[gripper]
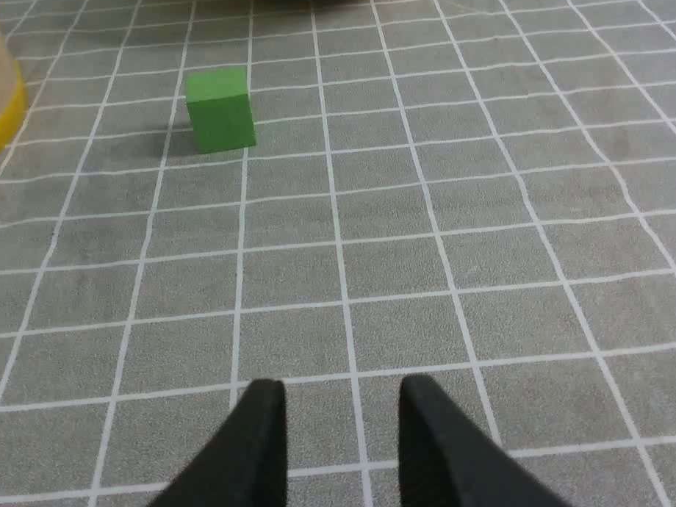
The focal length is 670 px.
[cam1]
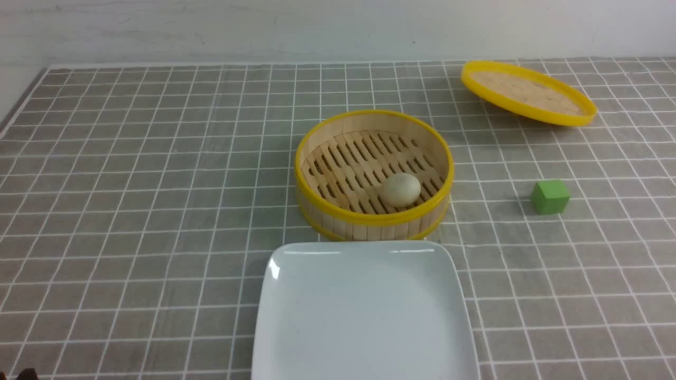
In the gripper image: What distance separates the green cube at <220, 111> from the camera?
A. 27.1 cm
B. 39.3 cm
B. 39.3 cm
